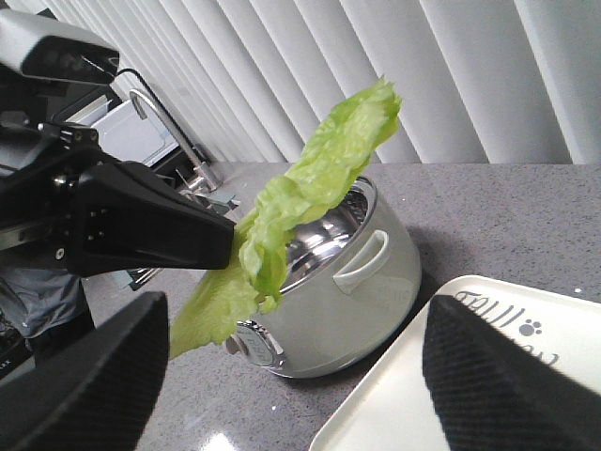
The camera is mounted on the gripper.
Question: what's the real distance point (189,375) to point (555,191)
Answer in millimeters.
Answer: I'd say 552 mm.

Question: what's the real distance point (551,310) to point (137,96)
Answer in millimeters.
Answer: I'd say 1356 mm.

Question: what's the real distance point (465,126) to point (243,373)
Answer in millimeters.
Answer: I'd say 496 mm.

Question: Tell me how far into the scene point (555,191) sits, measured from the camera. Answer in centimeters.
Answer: Depth: 56.5 cm.

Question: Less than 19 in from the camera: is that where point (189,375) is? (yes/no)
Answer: no

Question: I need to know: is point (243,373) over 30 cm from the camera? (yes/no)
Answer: yes

